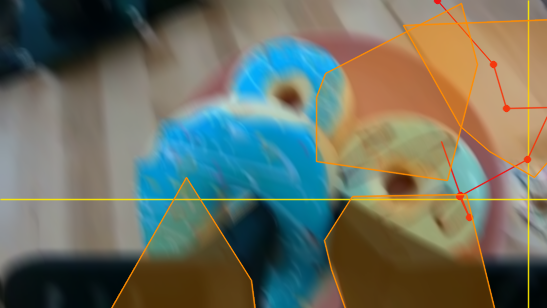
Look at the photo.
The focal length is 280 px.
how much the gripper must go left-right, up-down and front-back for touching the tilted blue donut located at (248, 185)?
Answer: 1.9 centimetres left; 1.7 centimetres up; 1.6 centimetres back
